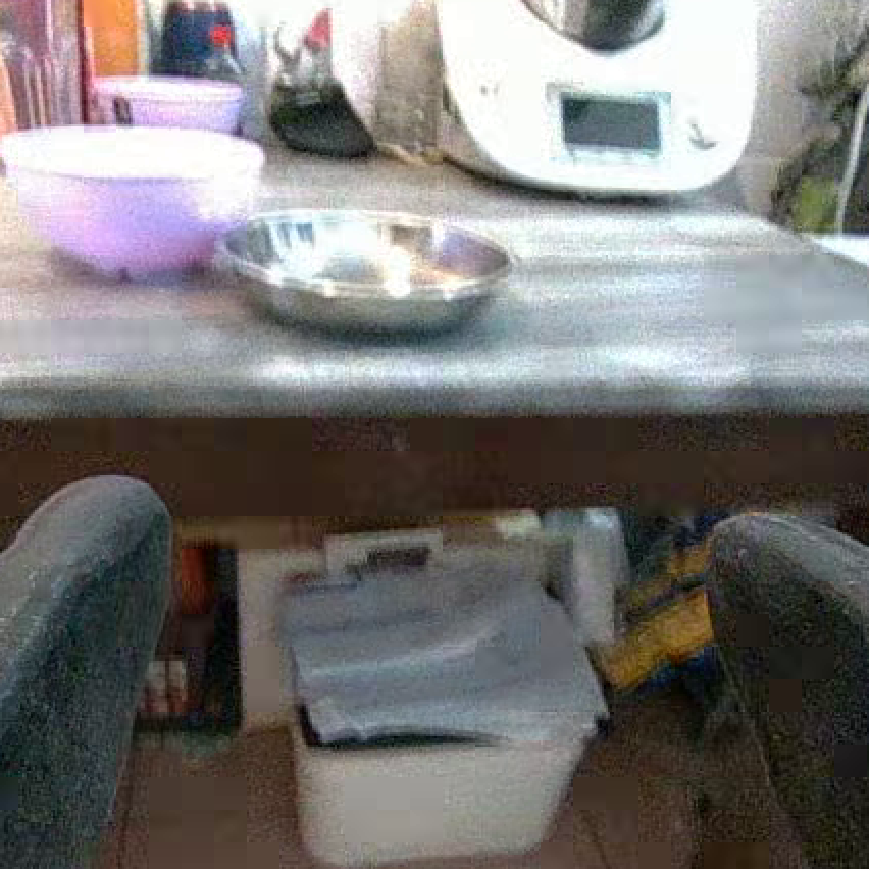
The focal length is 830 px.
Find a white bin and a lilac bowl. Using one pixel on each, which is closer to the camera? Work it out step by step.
White bin: at (388, 804), depth ≈ 89.2 cm
Lilac bowl: at (143, 100), depth ≈ 71.8 cm
Compare the depths: 71.8 < 89.2
Answer: lilac bowl
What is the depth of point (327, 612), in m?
0.913
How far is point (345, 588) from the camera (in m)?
0.946
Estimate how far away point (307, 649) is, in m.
0.860
